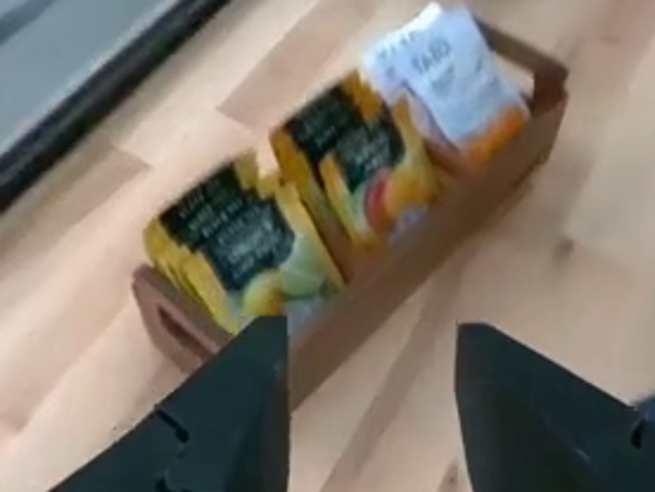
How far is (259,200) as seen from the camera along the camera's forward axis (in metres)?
0.347

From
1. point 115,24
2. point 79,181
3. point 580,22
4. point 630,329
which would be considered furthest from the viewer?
point 115,24

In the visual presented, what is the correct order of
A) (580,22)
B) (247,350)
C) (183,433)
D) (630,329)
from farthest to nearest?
(580,22) > (630,329) > (247,350) > (183,433)

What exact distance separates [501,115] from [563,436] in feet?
1.202

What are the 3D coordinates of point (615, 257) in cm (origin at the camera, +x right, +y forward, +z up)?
(15.3, 41.2, -0.6)

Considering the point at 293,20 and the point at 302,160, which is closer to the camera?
the point at 302,160

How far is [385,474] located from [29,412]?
0.545ft

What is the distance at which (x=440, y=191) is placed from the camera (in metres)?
0.400

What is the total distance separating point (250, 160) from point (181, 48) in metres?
0.202

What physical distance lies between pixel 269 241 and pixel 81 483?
28.6 centimetres

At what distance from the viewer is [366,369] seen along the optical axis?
0.372m

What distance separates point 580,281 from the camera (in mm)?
403

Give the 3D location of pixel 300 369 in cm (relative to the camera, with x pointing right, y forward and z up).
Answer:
(-1.2, 34.3, -5.4)

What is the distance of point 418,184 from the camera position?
1.284ft

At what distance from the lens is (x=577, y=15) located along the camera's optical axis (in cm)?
53.9

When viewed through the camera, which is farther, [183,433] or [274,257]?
[274,257]

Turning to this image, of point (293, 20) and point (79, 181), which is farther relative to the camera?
point (293, 20)

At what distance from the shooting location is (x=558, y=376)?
8.7cm

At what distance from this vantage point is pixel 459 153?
0.401 meters

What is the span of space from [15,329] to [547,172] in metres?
0.304

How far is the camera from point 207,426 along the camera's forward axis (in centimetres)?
7.2

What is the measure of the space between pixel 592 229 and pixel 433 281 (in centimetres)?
9.7

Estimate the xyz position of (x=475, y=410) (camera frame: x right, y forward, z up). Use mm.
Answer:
(18, 97, -20)
